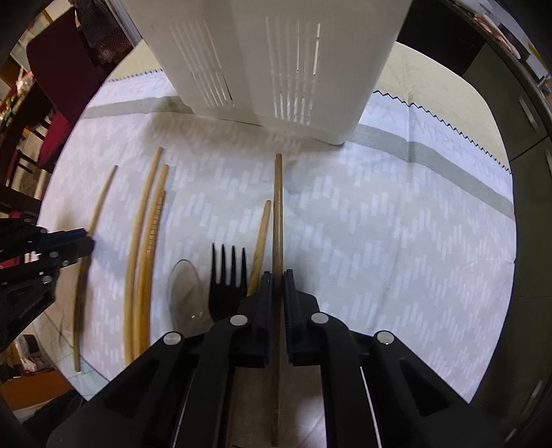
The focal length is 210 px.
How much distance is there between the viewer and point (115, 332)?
129mm

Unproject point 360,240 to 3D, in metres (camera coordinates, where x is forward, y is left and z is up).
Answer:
(0.132, -0.056, -0.008)

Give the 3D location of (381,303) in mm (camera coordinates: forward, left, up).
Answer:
(123, -72, -50)

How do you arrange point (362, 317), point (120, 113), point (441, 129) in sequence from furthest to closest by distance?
point (120, 113) → point (441, 129) → point (362, 317)

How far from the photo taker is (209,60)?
3.43 inches

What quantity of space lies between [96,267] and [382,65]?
0.250 m

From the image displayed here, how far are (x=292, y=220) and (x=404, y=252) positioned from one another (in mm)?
82

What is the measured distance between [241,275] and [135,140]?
162 mm

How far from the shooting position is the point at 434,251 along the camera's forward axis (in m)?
0.126

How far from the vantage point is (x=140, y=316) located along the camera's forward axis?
0.128 metres

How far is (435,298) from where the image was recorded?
120 mm

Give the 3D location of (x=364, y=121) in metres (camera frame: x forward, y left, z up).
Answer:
(0.148, -0.075, 0.088)

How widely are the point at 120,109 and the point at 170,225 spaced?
17.9 centimetres

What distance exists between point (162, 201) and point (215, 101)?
0.084 metres

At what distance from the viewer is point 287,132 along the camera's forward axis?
5.81 inches

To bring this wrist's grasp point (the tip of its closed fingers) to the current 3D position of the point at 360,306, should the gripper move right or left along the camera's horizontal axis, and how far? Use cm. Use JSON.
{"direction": "right", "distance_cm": 5.5}

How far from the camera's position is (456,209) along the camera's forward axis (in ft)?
0.428

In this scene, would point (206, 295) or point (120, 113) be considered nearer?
point (206, 295)

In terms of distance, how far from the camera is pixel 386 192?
0.137 meters

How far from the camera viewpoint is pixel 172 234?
0.460 ft

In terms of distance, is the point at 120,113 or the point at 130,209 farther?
the point at 120,113

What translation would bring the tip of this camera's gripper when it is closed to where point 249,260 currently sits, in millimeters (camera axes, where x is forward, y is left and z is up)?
(5, 17, 16)

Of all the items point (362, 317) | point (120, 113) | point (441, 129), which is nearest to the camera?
point (362, 317)

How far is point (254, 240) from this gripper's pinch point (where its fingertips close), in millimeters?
32

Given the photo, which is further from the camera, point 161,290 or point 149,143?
point 149,143

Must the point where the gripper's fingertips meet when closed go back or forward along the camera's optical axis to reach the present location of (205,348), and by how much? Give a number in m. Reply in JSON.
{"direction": "back", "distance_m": 0.067}

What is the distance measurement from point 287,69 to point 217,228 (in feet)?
0.350
